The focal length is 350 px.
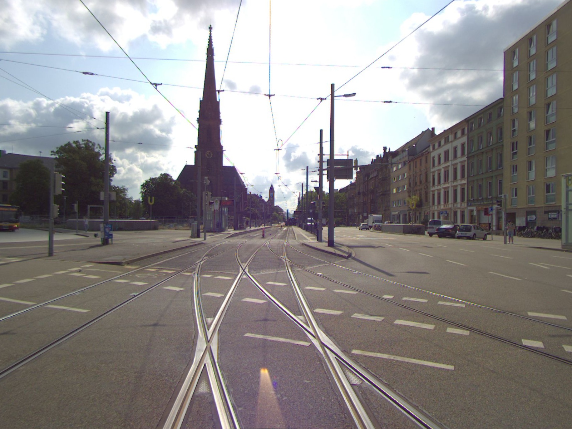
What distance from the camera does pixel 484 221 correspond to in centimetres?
5165

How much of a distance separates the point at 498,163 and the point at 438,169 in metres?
17.9

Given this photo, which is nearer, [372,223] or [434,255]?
[434,255]

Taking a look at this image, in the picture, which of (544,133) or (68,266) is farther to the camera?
(544,133)

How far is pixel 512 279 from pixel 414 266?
2.90 m

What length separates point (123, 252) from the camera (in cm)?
1494

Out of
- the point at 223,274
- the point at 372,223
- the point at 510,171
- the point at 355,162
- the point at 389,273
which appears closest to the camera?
the point at 223,274

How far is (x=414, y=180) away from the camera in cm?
7863

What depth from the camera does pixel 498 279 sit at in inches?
369

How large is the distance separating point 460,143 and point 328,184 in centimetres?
4014

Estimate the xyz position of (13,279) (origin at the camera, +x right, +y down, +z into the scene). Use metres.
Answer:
(-6.54, 1.50, 8.12)

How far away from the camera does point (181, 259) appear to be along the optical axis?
43.6 feet

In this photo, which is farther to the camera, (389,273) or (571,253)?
(571,253)

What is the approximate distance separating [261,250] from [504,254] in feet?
36.3

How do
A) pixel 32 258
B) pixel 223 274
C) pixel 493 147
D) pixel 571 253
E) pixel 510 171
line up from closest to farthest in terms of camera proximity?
pixel 223 274 < pixel 32 258 < pixel 571 253 < pixel 510 171 < pixel 493 147

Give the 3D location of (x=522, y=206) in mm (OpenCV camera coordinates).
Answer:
(27898, -892, 42992)

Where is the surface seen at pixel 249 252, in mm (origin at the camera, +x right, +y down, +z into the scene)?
(-1753, 1755, 16758)

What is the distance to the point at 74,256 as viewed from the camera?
42.7 ft

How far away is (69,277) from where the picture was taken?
8561 millimetres

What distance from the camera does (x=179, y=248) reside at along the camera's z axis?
16775mm

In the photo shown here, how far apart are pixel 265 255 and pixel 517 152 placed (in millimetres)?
41492

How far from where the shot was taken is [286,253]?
16364 mm

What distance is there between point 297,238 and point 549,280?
73.1 feet
